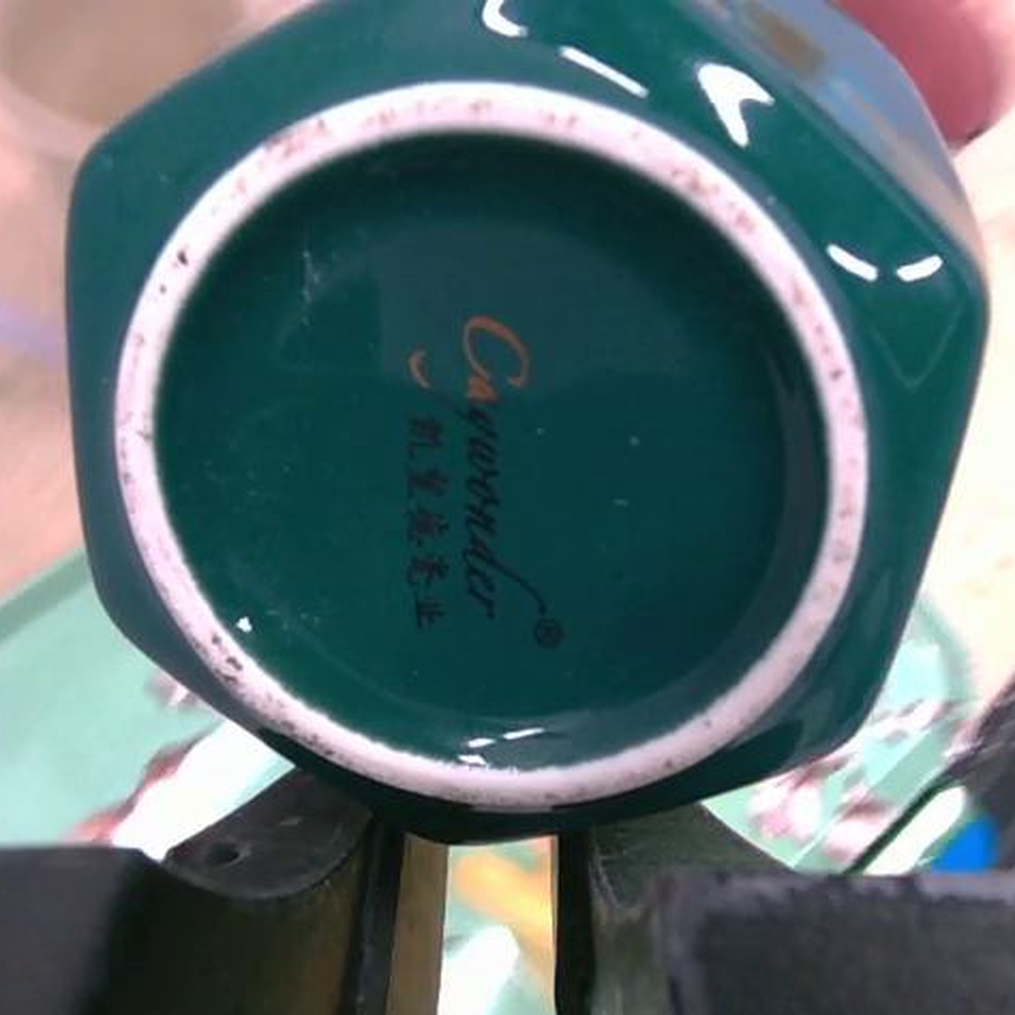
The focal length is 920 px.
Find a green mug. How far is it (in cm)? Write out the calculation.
Position in the image: (527, 277)
Opposite edges: (76, 420), (964, 420)
Apparent size = 964 - 76 = 888 px
Actual size: about 6.5 cm
Distance = focal length * actual size / apparent size = 920 * 6.5 / 888 = 6.7 cm
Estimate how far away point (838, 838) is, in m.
0.416
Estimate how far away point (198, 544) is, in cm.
6.9
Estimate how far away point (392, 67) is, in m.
0.060
